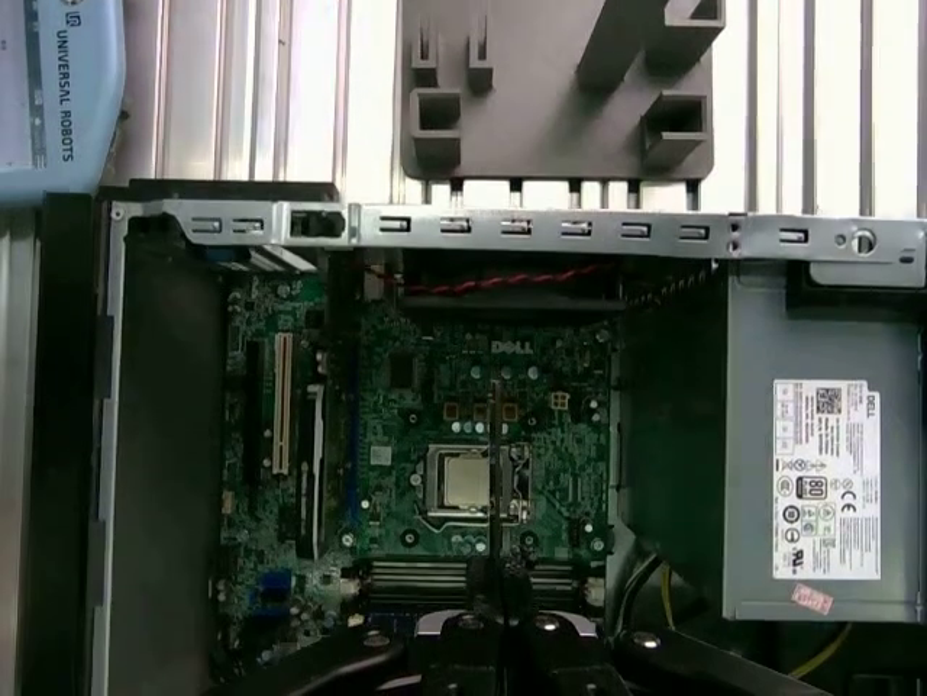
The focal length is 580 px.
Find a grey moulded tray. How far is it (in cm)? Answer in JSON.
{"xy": [523, 87], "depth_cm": 37.7}
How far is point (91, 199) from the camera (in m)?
0.207
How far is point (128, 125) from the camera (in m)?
0.378
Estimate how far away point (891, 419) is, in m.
0.225
